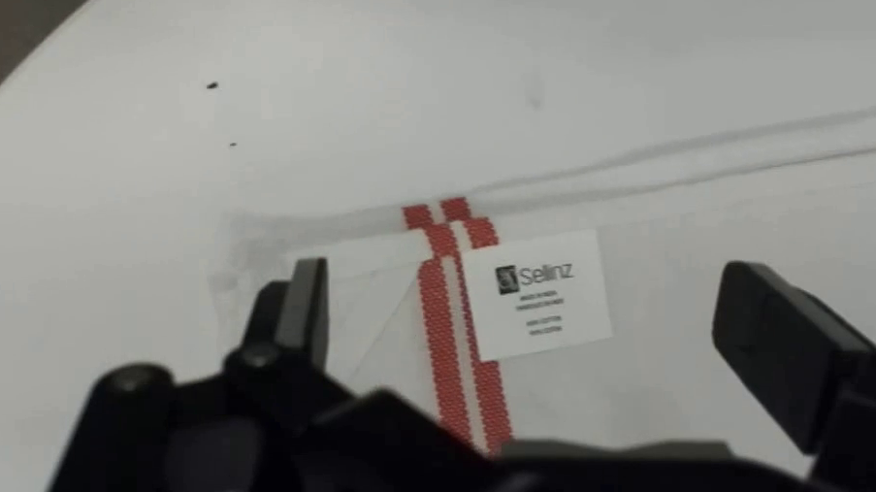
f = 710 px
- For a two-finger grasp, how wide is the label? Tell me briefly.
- To fit around the label, the fingers should spread 51 mm.
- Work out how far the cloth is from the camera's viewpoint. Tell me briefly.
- The cloth sits 266 mm from the camera.
